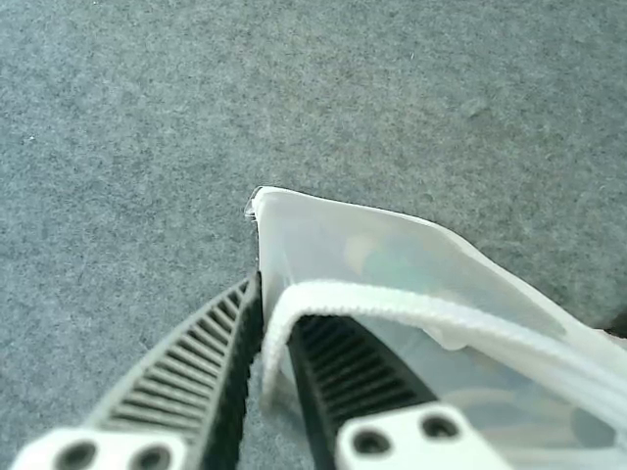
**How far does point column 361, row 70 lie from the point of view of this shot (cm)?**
It's about 29.5 cm away.

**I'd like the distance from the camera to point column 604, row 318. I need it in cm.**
About 26.8 cm from the camera.

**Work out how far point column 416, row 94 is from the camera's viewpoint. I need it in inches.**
About 11.5 in from the camera.

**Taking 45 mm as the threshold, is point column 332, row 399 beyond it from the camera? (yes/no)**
Yes

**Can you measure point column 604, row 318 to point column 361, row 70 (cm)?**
The distance is about 21.7 cm.

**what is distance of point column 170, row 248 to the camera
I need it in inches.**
It's 10.3 in away.

